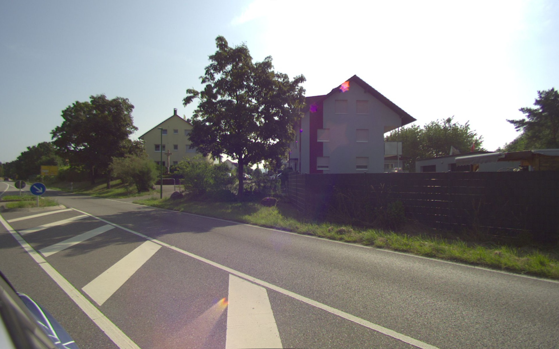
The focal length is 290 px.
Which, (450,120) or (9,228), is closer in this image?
(9,228)

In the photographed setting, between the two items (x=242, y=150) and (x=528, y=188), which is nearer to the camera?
(x=528, y=188)

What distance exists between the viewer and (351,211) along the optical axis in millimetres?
10004

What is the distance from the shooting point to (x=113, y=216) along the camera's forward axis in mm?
11517

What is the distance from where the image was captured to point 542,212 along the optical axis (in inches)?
267

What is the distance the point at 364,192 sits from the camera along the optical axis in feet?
32.4

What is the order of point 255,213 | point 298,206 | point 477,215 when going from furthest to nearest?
point 298,206 → point 255,213 → point 477,215

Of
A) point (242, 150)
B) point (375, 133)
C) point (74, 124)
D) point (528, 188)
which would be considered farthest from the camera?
point (74, 124)

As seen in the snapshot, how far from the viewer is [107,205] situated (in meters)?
17.1

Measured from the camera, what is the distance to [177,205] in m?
16.5

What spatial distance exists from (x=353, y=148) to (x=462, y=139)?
29.8m

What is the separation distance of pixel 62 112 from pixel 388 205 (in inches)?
1521

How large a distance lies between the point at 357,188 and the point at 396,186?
1.33m

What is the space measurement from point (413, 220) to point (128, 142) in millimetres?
36444

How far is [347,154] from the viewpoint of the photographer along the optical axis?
2764 cm

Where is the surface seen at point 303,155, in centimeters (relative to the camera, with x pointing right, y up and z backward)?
(269, 163, -2744)

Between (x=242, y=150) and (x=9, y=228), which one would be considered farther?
(x=242, y=150)

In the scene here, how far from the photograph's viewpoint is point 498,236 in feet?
23.5

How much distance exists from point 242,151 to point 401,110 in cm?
1914

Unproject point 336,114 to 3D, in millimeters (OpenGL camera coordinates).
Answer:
(5822, 5471, -27761)

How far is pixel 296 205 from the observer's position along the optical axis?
46.9ft

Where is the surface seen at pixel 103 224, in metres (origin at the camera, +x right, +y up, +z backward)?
(-5.46, -1.59, -9.26)

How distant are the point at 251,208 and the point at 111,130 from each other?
21.9m
